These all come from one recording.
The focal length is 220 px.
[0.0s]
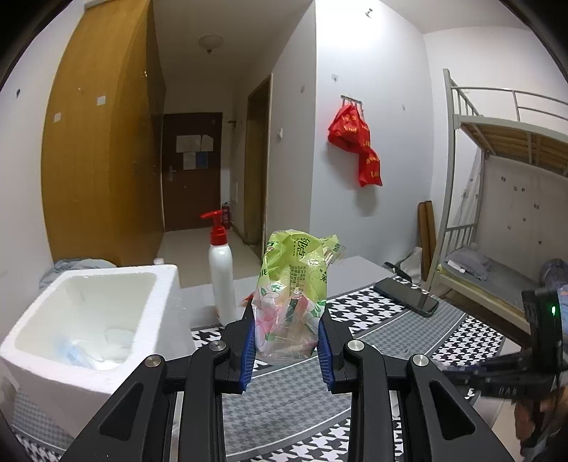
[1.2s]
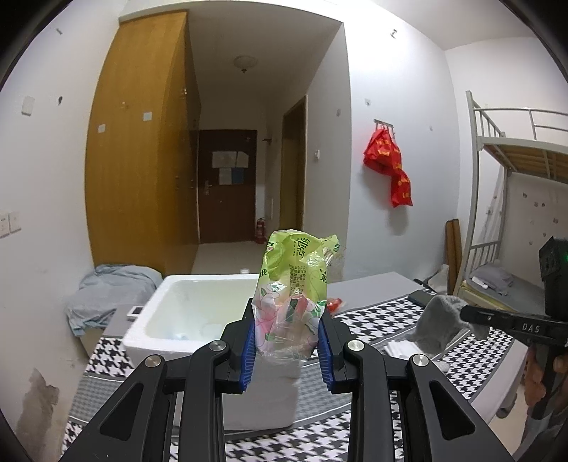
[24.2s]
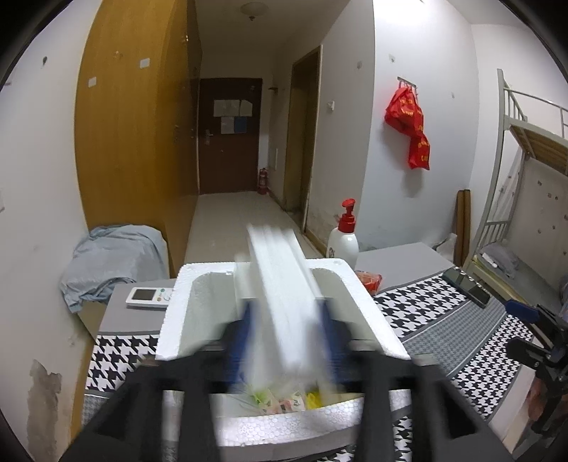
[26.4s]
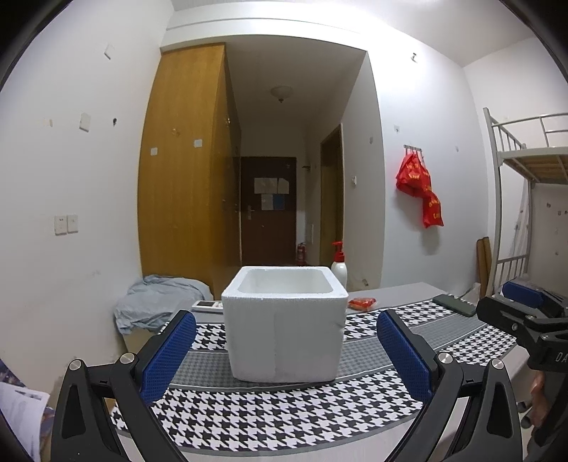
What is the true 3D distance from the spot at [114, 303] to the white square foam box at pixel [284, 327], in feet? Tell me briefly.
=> 4.3 ft
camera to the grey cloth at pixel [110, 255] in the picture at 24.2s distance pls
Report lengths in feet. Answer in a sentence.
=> The grey cloth at pixel [110, 255] in the picture at 24.2s sits about 2.8 ft away.
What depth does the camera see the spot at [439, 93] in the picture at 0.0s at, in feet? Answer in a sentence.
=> The camera is 5.0 ft from the spot at [439, 93] in the picture at 0.0s.
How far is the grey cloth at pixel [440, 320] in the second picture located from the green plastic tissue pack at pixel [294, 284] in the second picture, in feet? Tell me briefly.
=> Looks like 0.7 ft.
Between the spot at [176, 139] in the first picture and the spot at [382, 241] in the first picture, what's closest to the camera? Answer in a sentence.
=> The spot at [382, 241] in the first picture is nearer the lens.
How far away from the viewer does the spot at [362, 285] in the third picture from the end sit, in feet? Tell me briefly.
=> Maybe 2.2 ft.
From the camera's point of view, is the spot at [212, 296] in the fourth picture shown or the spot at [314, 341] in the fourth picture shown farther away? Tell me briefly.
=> the spot at [212, 296] in the fourth picture shown
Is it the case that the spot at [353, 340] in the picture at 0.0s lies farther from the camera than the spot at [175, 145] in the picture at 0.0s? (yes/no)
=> No.
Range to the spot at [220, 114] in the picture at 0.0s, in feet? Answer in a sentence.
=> I'd say 10.4 ft.
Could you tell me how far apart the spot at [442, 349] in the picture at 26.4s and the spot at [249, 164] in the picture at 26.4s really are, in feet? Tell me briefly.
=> Approximately 13.3 ft.
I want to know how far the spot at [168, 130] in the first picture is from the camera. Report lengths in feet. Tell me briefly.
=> Roughly 9.5 ft from the viewpoint.
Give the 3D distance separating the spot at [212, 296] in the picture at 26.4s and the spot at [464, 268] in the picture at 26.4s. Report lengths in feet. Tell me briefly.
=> About 7.9 ft, straight-line.
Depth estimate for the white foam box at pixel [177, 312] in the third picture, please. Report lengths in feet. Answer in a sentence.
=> That's 0.5 ft.
